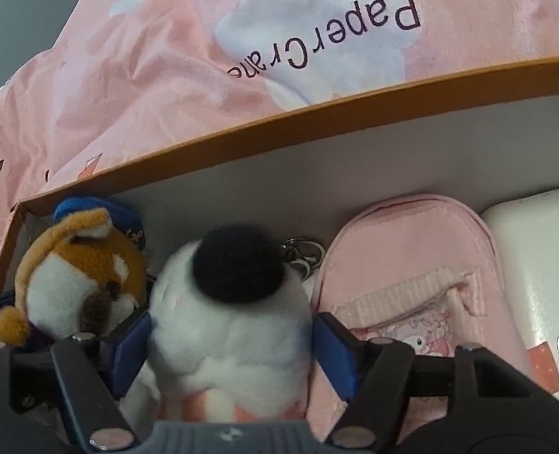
which of the point at column 184, row 373 and the point at column 368, row 155 does the camera see from farther away the point at column 368, row 155
Can you tell how far the point at column 240, row 199 is from the camera? roughly 7.2 inches
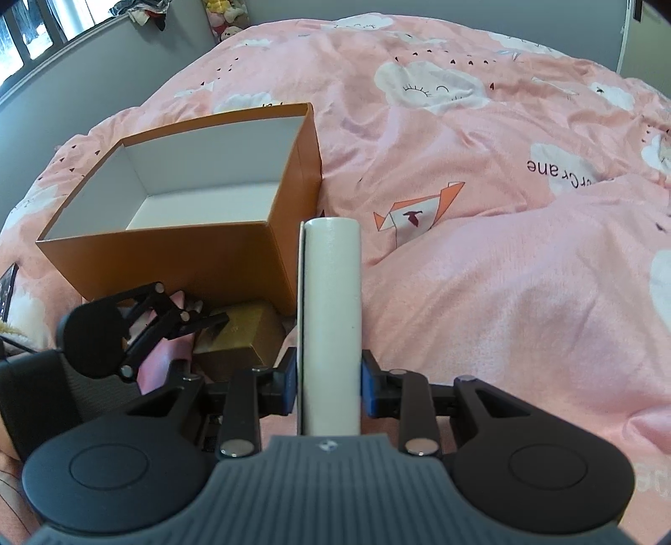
which of the point at column 311, row 397 and the point at column 263, row 380 does the camera see from farther away the point at column 311, row 397
Can you tell how far the point at column 465, row 126 is from the camera? roughly 14.8 inches
